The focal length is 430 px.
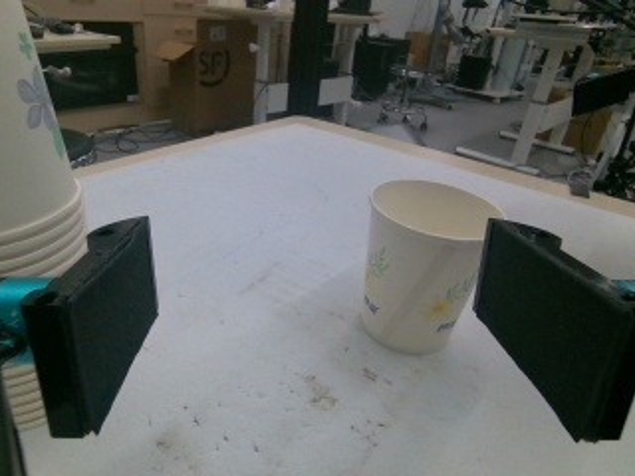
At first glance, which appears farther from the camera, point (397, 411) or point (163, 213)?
point (163, 213)

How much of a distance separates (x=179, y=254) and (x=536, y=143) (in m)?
3.333

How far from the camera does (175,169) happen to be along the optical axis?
0.449 metres

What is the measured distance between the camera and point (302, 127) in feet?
2.127

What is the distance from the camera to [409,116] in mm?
3372

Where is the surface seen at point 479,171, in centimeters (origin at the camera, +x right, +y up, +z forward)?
(20.3, 8.4, 56.5)

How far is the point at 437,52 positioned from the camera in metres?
4.648

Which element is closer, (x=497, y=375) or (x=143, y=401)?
(x=143, y=401)

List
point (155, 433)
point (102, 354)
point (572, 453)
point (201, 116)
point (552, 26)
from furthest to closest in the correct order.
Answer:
point (201, 116) > point (552, 26) > point (572, 453) > point (155, 433) > point (102, 354)

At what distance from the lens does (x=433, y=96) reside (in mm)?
4285

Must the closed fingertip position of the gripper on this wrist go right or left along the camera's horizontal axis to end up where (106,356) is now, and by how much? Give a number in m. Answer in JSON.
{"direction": "left", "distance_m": 0.037}

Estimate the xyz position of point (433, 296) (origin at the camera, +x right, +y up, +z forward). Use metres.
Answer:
(0.058, -0.030, 0.224)

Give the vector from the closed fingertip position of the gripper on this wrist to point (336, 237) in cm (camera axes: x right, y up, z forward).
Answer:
(1.6, 0.8, 24.5)

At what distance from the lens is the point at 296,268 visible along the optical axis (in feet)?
1.018

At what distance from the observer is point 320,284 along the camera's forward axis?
0.976 feet

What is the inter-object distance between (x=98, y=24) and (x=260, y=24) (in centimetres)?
97.8

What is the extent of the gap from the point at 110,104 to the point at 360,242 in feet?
8.745

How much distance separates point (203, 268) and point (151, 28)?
273.5 centimetres

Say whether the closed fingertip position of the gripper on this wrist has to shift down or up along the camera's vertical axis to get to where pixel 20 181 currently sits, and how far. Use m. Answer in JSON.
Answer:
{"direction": "up", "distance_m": 0.027}

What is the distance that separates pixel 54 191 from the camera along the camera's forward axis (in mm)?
150

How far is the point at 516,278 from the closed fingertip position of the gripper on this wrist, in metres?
0.047

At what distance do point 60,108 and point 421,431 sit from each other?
2.726 m

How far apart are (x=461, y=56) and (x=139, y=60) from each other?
353.9 centimetres

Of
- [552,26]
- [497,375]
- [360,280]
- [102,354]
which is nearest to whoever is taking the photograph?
[102,354]

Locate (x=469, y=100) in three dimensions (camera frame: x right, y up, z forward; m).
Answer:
(1.543, 1.415, 4.563)

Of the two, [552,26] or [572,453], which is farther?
[552,26]

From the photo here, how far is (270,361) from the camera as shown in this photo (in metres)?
0.229
